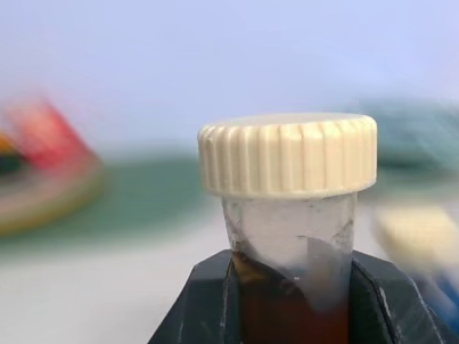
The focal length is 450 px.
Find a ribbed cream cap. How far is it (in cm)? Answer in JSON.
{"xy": [286, 156], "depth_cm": 7.1}
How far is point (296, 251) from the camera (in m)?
0.078
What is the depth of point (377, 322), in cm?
7.1
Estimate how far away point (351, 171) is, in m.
0.075
